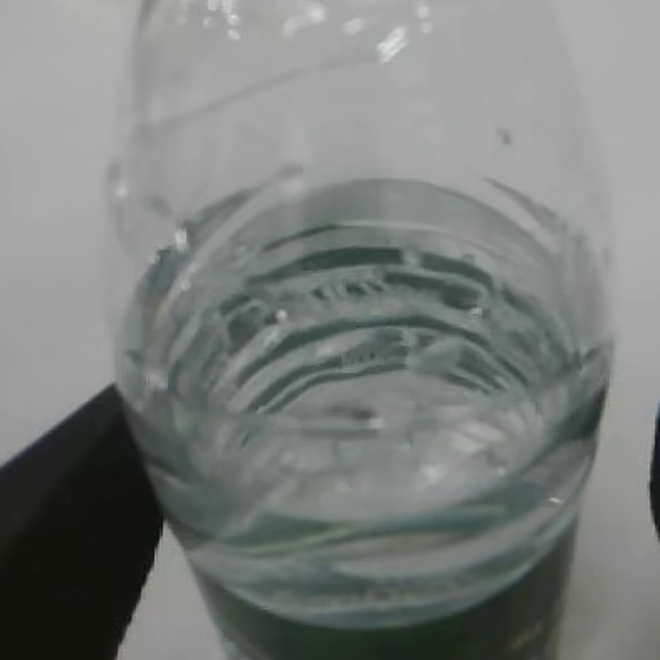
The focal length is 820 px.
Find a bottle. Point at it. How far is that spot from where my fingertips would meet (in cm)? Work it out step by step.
Where the fingertips would meet: pixel (405, 410), depth ≈ 12.1 cm
Bottle: pixel (314, 94), depth ≈ 34.2 cm
Forward = object depth − fingertip depth = 34.2 − 12.1 = 22.1 cm
Right of the fingertips ≈ -4.0 cm
Down from the fingertips ≈ -8.5 cm
Straight-line distance = √(forward² + right² + down²) = √(22.1² + (-4.0)² + (-8.5)²) = 24.0 cm
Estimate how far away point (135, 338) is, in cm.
23.8
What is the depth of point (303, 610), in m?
0.094
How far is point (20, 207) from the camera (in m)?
0.292
